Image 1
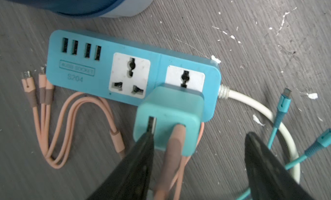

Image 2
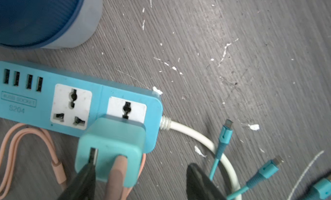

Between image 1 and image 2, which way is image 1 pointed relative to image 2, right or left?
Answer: Left
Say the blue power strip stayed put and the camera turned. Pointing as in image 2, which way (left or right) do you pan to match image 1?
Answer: Left
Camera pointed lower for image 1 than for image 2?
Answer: Yes
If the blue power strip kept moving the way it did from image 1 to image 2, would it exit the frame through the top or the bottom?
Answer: The bottom
